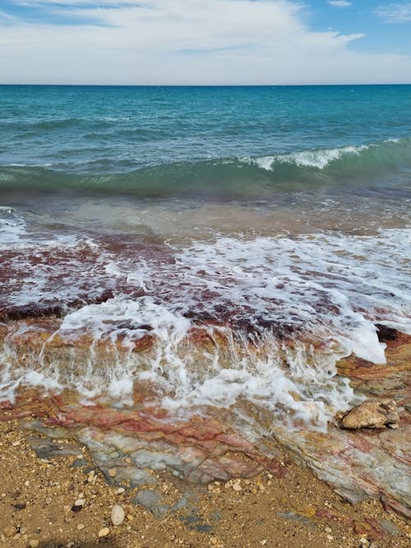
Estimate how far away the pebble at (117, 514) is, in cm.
327.6
